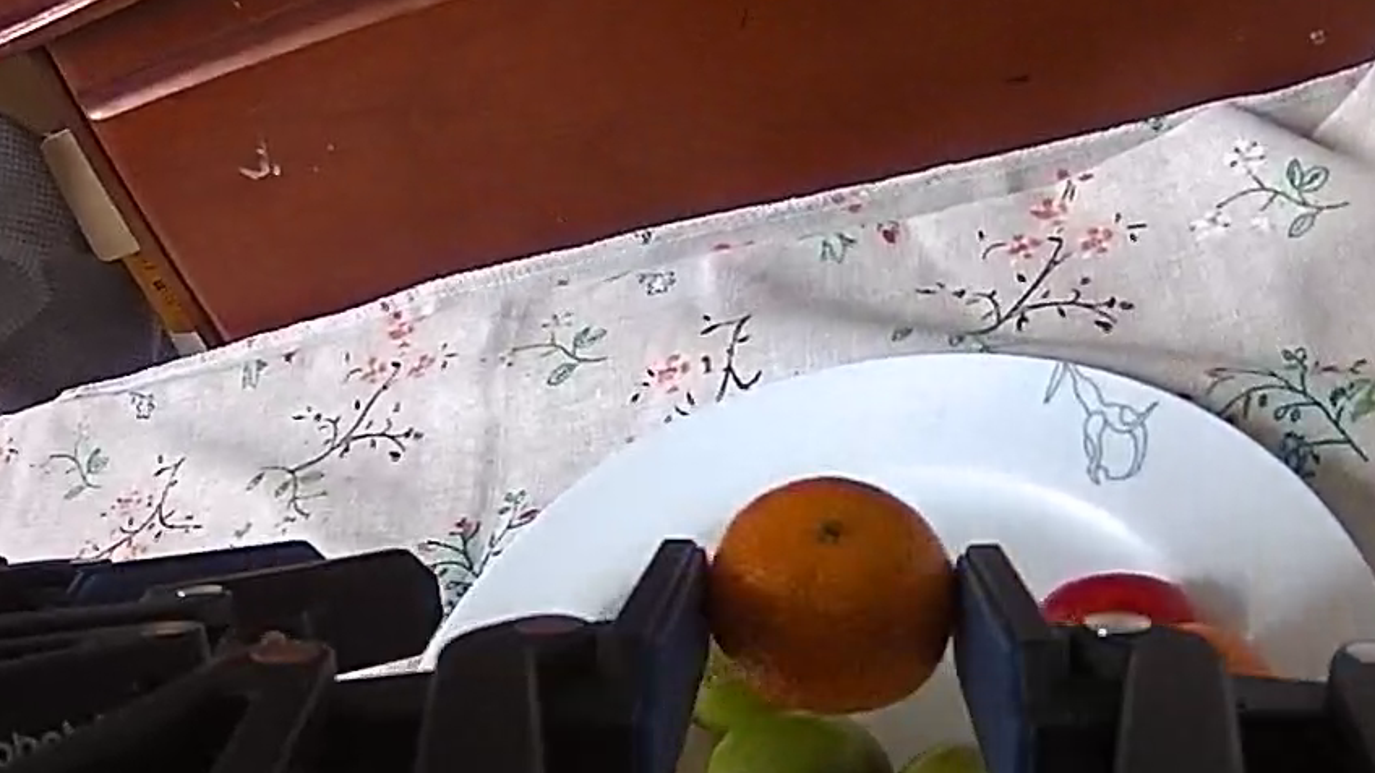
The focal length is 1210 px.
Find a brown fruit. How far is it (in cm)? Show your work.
Position in the image: (835, 590)
Edges: (830, 478), (830, 712)
Size in the image = 712 - 478 = 234 px
True size ≈ 2.8 cm
Depth = focal length × true size / size in the image = 1210 × 2.8 / 234 = 14.5 cm
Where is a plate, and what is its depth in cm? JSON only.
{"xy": [1069, 467], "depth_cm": 25.5}
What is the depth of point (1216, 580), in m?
0.22
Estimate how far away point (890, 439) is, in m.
0.28
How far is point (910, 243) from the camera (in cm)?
34.2
